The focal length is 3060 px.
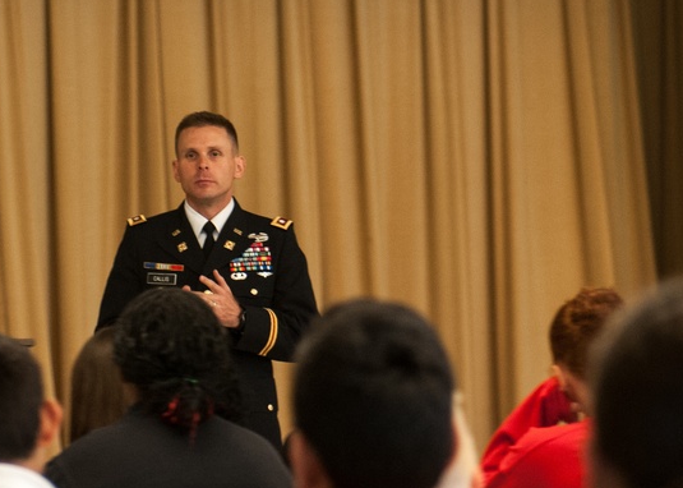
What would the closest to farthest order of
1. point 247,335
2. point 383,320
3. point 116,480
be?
1. point 383,320
2. point 116,480
3. point 247,335

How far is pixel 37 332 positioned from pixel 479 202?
236 centimetres

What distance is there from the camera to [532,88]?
14032 mm

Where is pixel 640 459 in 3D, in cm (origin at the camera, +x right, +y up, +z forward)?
(21, -15, 215)

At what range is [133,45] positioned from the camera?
12934 millimetres

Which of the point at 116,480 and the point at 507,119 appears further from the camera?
the point at 507,119

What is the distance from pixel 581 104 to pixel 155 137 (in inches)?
85.9

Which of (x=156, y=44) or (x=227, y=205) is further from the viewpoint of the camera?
(x=156, y=44)

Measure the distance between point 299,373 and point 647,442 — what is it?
3.57 feet

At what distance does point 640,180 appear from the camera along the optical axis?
46.8 feet

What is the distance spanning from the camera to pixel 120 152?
42.7 feet

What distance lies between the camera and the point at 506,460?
21.1 feet

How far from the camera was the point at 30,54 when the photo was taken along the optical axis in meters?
12.7

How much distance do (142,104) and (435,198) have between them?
58.5 inches

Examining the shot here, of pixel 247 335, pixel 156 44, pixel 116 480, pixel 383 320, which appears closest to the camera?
pixel 383 320

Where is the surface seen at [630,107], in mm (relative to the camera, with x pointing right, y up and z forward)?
(1340, 632, 14223)

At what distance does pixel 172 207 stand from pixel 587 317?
21.3ft

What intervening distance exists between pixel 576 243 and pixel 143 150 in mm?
2225

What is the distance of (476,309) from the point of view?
545 inches

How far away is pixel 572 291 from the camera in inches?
558

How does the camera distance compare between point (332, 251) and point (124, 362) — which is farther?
point (332, 251)

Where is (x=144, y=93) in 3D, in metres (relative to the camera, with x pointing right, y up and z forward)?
(-0.83, 0.64, 13.04)

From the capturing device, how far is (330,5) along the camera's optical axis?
13.5 meters
